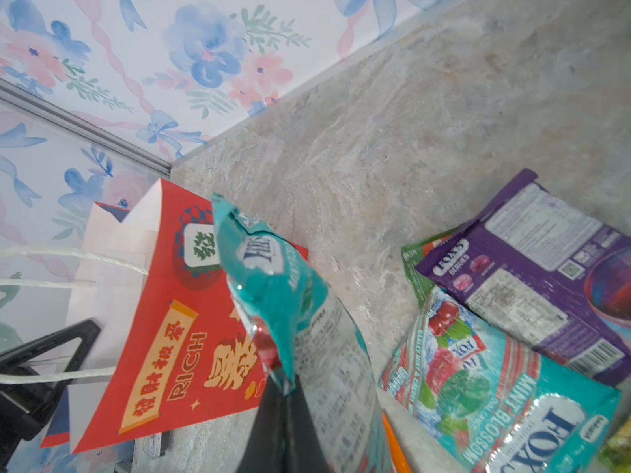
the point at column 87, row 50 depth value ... 45cm
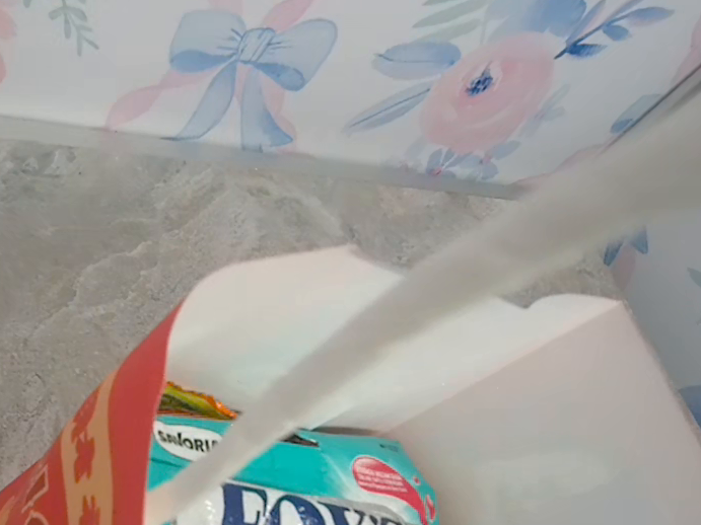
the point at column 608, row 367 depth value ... 22cm
